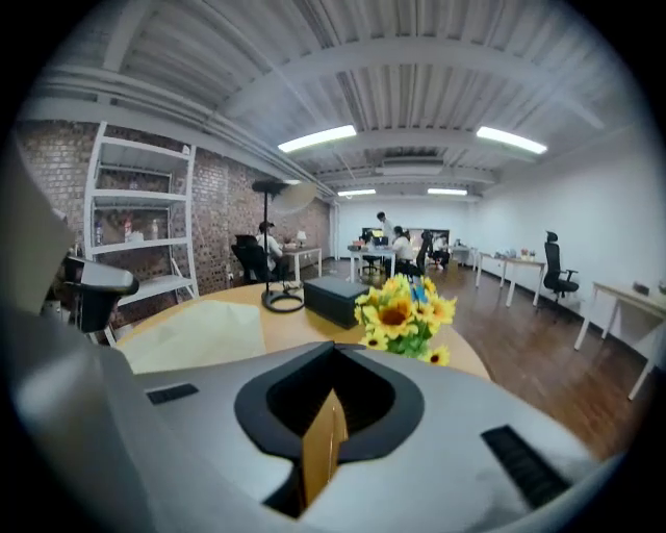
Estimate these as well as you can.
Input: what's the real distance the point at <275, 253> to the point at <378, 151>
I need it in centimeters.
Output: 339 cm
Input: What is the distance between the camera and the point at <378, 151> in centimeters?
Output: 328 cm
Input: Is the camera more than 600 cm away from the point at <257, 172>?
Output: No
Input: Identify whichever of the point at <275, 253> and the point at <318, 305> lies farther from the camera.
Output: The point at <275, 253>
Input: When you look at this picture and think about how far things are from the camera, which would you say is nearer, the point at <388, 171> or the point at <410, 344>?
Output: The point at <410, 344>
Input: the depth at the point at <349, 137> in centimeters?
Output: 263 cm
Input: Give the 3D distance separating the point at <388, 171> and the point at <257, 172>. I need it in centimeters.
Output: 322 cm
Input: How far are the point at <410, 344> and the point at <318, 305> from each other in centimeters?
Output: 34 cm
